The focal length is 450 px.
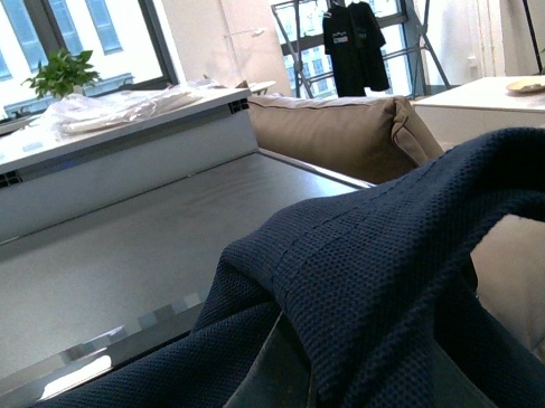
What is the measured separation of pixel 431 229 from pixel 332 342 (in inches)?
0.88

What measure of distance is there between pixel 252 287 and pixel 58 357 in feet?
0.957

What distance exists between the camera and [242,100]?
0.788 m

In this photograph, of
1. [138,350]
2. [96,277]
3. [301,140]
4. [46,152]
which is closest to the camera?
[138,350]

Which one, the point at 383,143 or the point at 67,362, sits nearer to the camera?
the point at 67,362

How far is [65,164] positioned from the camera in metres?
0.686

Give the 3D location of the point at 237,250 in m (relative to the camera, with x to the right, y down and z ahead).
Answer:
(-0.008, 0.010, 0.101)

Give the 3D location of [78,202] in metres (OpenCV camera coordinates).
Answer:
(-0.301, -0.002, 0.705)

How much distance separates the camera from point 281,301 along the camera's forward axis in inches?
3.00

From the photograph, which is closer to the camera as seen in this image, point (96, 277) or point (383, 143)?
point (96, 277)

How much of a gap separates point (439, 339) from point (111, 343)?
295 mm

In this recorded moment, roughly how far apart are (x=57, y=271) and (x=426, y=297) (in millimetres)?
528

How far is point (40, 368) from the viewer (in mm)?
323

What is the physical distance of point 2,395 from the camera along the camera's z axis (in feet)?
0.992

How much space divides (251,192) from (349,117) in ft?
0.957

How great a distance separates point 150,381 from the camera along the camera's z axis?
92 mm

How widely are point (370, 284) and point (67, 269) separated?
50.8cm

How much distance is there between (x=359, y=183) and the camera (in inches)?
19.39

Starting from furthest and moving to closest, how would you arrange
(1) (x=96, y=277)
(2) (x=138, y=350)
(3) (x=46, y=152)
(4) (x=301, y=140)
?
1. (4) (x=301, y=140)
2. (3) (x=46, y=152)
3. (1) (x=96, y=277)
4. (2) (x=138, y=350)

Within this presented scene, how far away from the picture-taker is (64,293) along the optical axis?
446mm

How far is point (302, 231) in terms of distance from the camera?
3.41 inches

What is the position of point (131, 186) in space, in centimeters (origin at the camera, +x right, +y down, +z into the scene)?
(-22.7, -2.9, 73.0)

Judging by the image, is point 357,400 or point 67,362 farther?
point 67,362
